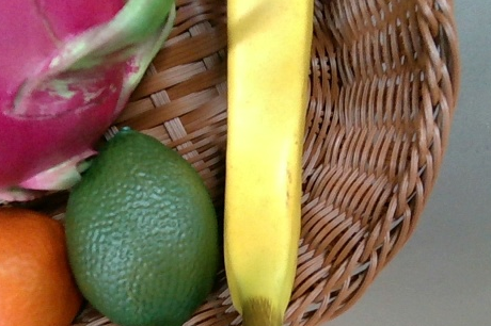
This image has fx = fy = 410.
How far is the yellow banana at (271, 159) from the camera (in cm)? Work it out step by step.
Real size ≈ 3.3 cm
Endpoints: (225, 159), (301, 160)
Size in pixels = √((301 - 225)² + (160 - 159)²) = 76 px
Depth = focal length × real size / size in pixels = 410 × 3.3 / 76 = 17.8 cm
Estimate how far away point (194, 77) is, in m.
0.21
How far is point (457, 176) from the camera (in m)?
0.25
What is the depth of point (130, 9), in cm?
10.8
